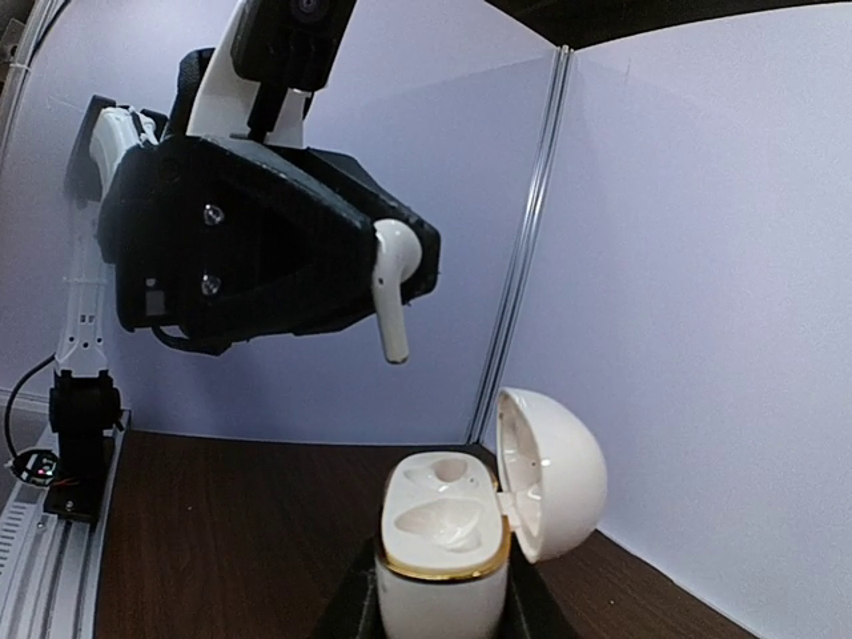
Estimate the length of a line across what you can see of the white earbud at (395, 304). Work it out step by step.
Physical size ≈ 3.1 cm
Endpoints: (394, 364), (397, 220)
Apparent size = √((397 - 394)² + (364 - 220)²) = 144 px
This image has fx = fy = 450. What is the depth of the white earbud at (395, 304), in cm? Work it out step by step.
Distance from the camera = focal length · physical size / apparent size = 450 · 3.1 / 144 = 9.7 cm
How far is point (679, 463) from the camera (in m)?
0.594
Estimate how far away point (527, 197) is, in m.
0.950
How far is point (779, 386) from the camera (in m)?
0.484
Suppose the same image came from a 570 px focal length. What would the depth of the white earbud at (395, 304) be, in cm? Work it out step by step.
Distance from the camera = focal length · physical size / apparent size = 570 · 3.1 / 144 = 12.3 cm
